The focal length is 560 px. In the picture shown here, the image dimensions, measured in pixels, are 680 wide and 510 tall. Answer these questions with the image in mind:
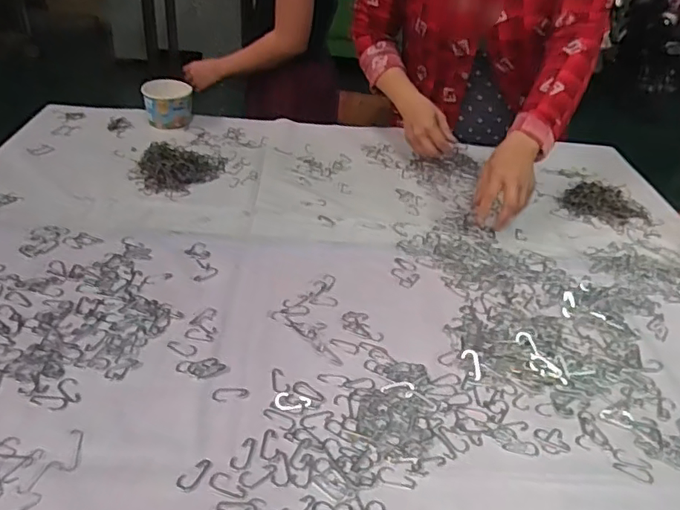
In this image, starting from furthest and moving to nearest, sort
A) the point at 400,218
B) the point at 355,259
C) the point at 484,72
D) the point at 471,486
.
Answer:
1. the point at 484,72
2. the point at 400,218
3. the point at 355,259
4. the point at 471,486

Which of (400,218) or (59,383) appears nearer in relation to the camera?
(59,383)

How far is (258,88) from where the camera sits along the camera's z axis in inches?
54.39

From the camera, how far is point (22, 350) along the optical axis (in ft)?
2.000

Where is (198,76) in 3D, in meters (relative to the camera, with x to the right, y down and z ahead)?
(-0.334, -0.422, 1.325)

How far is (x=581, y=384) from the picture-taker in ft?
2.098

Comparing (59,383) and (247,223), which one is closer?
(59,383)

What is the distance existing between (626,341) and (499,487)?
0.989ft

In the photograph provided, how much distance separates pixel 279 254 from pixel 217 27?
50.59 inches

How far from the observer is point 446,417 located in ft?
1.924

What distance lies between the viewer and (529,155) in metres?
0.845

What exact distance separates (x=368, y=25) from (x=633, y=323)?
2.360ft

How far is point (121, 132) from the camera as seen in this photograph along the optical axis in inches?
42.79

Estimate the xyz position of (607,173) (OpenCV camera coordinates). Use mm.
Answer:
(534, -162, 1115)

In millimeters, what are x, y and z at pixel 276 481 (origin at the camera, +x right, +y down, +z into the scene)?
(-58, 207, 511)

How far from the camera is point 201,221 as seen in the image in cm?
84.6

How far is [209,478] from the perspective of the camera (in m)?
0.505

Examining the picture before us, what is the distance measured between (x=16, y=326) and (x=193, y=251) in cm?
23.6

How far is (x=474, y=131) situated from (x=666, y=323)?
53.1 centimetres

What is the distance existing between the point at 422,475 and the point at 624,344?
0.347m

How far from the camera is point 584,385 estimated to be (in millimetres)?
639

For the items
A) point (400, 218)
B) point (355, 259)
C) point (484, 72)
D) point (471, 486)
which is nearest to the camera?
point (471, 486)

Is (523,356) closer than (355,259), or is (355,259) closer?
(523,356)
